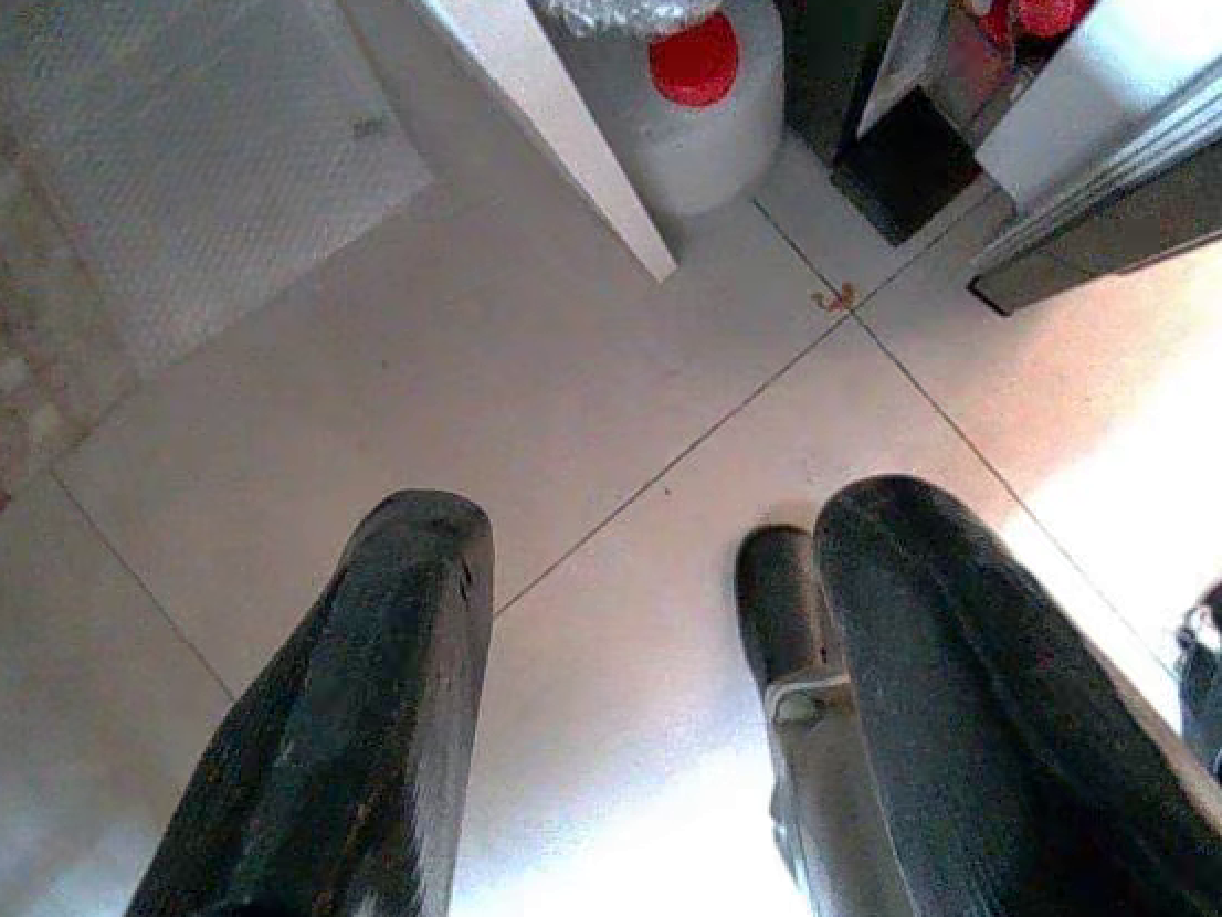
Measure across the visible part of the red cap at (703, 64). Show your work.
True span ≈ 4.5 cm
Edges: (654, 86), (739, 49)
Span in the image = √((739 − 654)² + (86 − 49)²) = 93 px
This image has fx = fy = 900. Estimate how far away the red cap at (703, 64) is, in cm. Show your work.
Depth = focal length × true span / span in the image = 900 × 4.5 / 93 = 43.5 cm
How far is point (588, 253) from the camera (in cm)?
65.0
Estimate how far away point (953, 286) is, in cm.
61.6
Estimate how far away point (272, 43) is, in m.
0.671
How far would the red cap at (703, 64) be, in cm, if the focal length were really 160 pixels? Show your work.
Depth = focal length × true span / span in the image = 160 × 4.5 / 93 = 7.7 cm
